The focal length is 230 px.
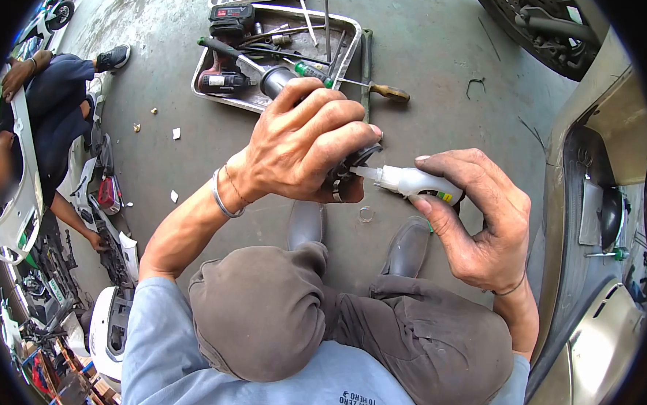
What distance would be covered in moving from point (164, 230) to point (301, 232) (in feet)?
1.055

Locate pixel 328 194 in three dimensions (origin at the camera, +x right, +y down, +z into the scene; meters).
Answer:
(0.004, -0.007, 0.199)

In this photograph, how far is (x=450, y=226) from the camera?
14.2cm

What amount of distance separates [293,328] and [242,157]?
0.536ft

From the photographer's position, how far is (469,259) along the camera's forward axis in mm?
129

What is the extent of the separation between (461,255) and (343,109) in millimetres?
127

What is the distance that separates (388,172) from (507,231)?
0.096m

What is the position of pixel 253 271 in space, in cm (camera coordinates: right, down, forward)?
(-5.3, 5.1, 15.8)

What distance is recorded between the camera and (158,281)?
0.717 feet

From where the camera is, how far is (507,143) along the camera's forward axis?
1.428 ft

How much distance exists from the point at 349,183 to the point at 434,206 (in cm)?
7.0

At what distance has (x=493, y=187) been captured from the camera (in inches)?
4.32

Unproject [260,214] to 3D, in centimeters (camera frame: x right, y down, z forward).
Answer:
(-17.0, 3.2, 59.1)

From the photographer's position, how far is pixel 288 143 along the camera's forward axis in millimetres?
153

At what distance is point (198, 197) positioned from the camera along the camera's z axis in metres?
0.228

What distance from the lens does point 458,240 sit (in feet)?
0.456

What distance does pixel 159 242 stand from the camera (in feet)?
0.774
